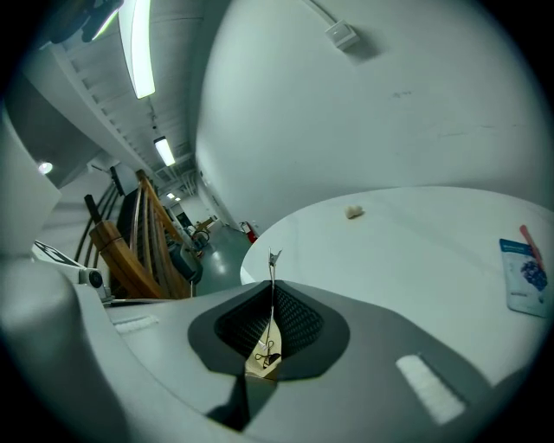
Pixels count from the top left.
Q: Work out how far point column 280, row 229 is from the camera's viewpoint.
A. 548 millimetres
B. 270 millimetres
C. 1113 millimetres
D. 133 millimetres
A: A.
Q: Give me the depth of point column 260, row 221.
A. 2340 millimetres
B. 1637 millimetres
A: B.
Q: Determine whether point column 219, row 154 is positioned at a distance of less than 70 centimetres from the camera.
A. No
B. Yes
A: A.
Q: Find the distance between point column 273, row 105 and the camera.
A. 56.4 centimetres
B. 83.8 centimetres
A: A.
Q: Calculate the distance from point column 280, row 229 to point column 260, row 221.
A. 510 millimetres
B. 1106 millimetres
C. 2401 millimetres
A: B.
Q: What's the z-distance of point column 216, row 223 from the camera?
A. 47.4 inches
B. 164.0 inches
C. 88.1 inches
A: B.
